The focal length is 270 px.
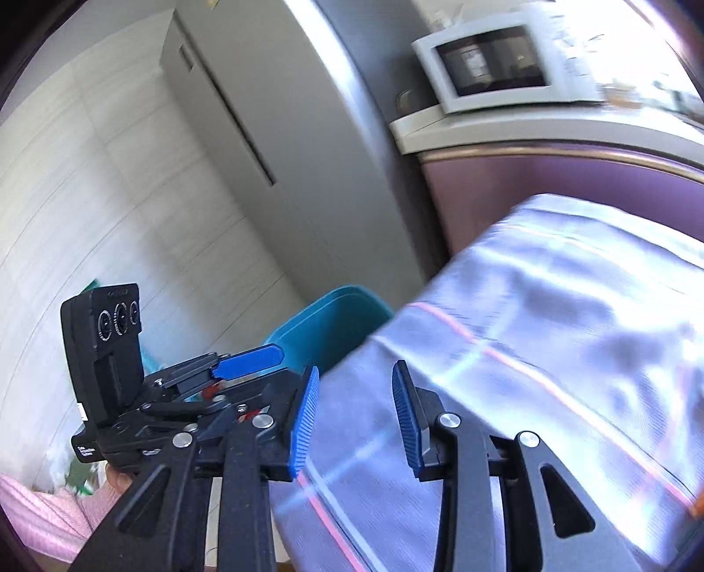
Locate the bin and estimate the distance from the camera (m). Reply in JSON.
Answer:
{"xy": [334, 320], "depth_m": 0.451}

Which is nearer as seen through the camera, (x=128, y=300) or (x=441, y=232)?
(x=128, y=300)

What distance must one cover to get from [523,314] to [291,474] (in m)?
0.193

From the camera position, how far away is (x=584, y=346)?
0.133 meters

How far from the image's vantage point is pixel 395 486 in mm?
136

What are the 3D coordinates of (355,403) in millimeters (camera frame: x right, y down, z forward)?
(1, 74, 194)

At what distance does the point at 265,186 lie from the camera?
0.933 metres

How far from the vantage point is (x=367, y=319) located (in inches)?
16.67

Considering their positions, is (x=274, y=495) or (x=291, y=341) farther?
(x=291, y=341)

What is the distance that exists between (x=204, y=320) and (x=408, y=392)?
1375 mm

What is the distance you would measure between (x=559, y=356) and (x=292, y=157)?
31.89 inches

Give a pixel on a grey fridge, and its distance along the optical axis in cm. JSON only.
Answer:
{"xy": [282, 132], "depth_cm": 65.1}

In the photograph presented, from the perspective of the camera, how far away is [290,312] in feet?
5.112

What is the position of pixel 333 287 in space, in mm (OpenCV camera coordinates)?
(-89, -77, 1184)

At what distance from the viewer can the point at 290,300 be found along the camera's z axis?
5.064 feet

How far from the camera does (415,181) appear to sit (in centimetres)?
63.4

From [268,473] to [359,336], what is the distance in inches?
16.07

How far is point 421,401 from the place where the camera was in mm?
88

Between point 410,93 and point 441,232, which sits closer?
point 410,93
